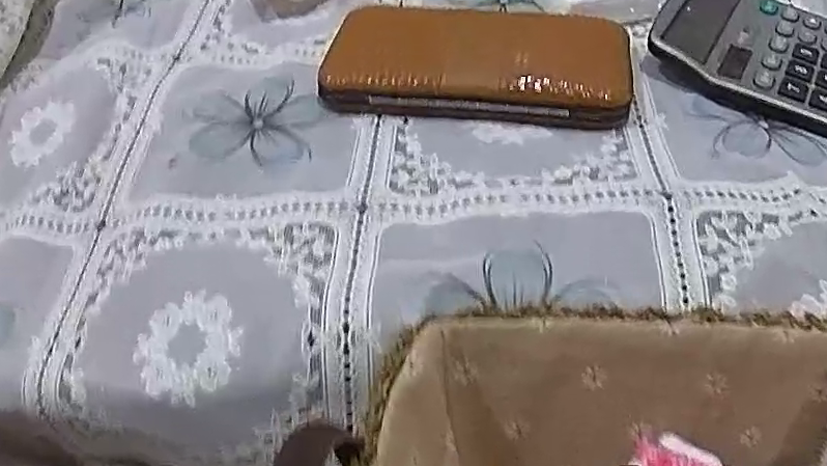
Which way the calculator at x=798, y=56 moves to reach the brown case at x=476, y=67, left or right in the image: left.
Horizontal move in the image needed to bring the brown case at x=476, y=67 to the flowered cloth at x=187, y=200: left.
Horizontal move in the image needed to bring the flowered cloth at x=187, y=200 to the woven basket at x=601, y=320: right.
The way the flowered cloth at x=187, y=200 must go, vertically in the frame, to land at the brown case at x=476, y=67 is up.
